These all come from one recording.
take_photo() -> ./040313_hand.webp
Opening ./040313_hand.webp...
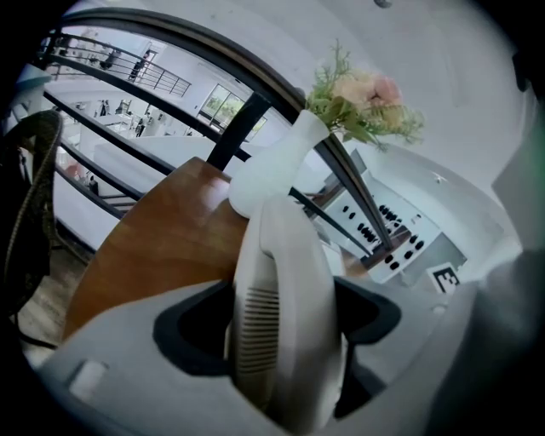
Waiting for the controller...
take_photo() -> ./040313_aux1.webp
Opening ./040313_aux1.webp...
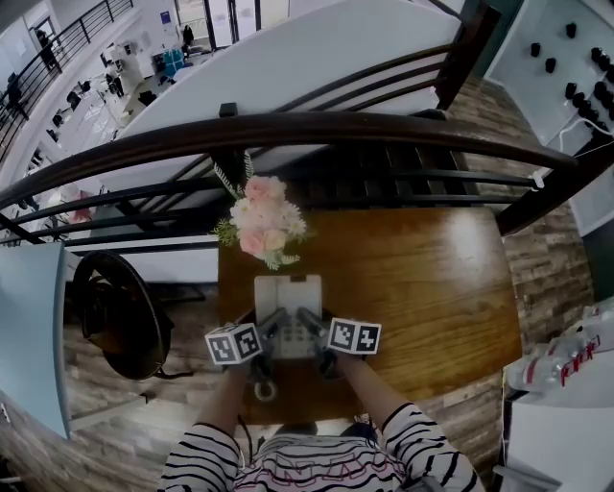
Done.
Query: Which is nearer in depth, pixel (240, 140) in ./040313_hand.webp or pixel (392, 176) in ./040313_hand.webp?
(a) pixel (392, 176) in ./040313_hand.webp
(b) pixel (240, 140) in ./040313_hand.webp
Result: b
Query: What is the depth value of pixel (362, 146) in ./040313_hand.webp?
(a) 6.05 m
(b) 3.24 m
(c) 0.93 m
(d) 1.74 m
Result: b
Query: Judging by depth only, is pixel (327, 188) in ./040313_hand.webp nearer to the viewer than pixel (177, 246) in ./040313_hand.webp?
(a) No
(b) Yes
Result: a
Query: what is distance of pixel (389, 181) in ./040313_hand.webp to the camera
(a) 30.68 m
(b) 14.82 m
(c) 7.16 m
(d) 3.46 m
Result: d
